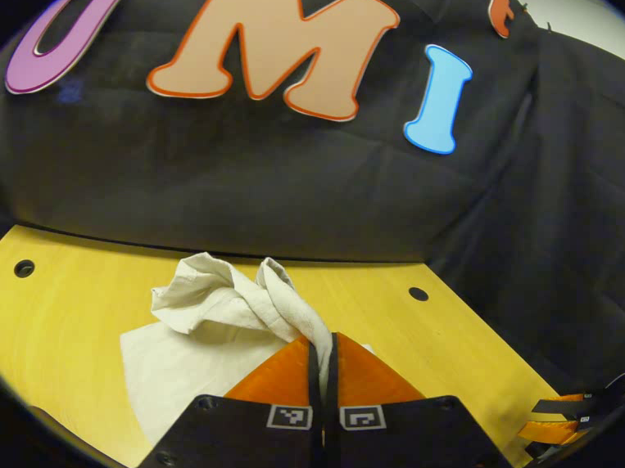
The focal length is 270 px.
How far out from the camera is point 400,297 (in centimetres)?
53.6

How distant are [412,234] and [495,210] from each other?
313 mm

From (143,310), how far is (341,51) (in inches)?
20.85

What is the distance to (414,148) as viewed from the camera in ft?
1.471

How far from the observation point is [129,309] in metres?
0.307

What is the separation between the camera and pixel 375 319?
453 millimetres

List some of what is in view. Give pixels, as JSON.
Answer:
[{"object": "cuffs", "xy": [229, 299]}]

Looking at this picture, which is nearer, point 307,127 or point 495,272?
point 307,127

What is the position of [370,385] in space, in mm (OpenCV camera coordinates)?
(22, 70, 88)

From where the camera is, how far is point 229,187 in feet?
1.288

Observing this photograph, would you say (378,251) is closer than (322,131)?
No

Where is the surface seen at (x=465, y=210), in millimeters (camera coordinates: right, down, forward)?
(404, -67, 607)

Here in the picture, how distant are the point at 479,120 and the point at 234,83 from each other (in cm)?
51.0

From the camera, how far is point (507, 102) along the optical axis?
435mm

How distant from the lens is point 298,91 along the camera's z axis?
12.93 inches

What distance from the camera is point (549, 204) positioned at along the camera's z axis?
1.913ft

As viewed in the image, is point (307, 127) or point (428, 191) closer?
point (307, 127)
